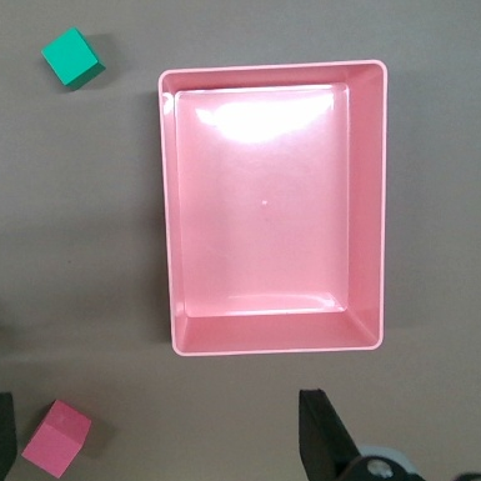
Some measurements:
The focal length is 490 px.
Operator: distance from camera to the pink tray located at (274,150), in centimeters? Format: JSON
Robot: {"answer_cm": 61.6}
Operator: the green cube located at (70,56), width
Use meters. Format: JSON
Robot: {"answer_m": 0.051}
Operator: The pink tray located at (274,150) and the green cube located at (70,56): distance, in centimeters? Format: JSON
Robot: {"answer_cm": 27.1}
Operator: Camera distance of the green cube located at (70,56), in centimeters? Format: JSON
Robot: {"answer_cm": 55.6}
